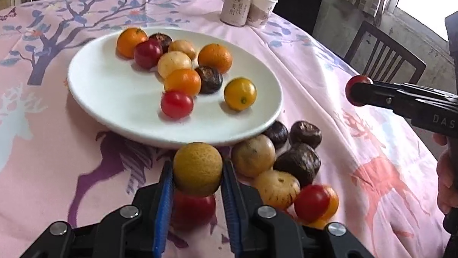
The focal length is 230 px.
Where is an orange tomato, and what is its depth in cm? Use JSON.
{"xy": [131, 36], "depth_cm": 30.0}
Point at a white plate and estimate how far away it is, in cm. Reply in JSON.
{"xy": [119, 94], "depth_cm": 25.2}
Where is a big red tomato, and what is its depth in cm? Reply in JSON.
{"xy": [192, 212], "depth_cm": 16.0}
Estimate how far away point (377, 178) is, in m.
0.228
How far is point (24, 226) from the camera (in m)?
0.128
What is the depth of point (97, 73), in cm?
26.8
